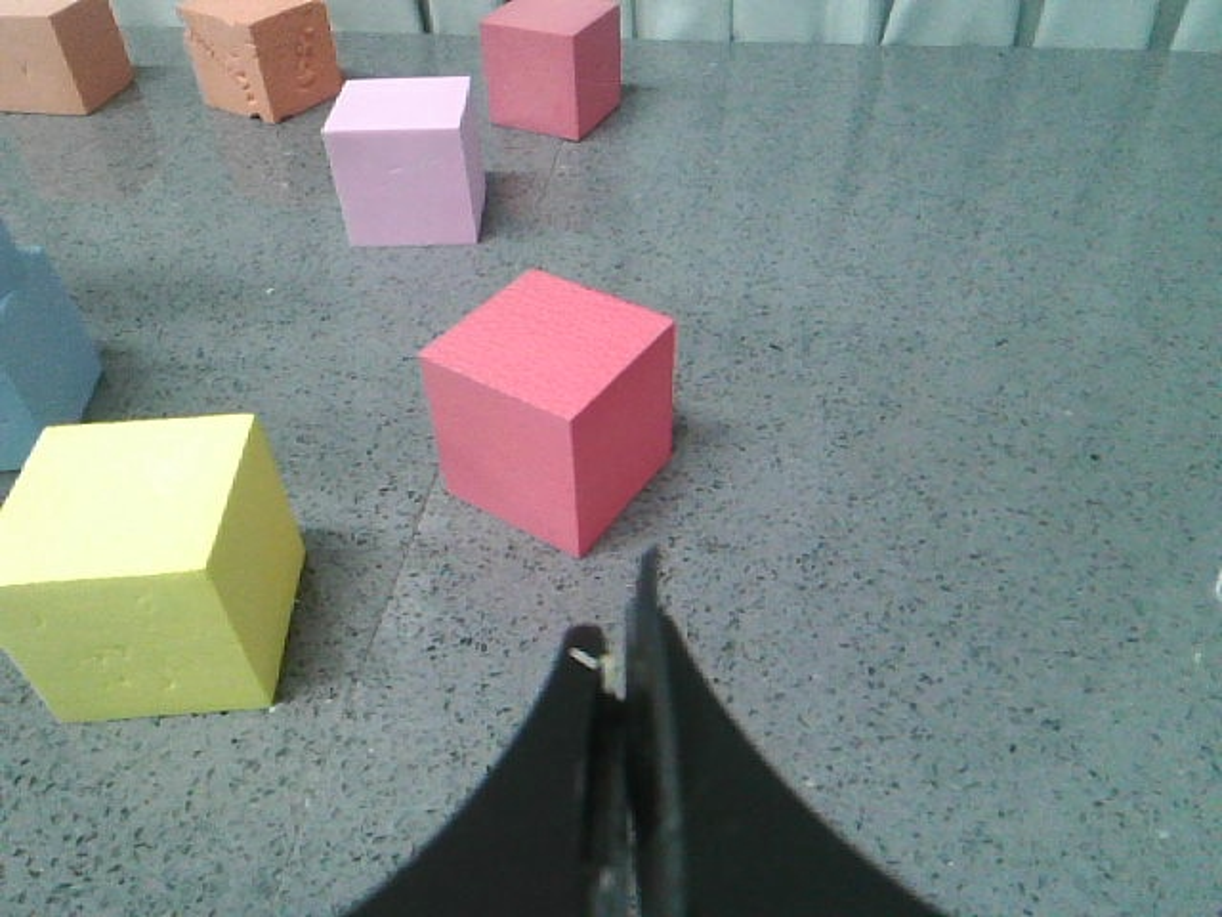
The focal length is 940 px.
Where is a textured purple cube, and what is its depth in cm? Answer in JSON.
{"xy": [401, 138], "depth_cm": 42.9}
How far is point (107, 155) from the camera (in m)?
0.548
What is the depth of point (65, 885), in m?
0.237
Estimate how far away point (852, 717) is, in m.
0.267
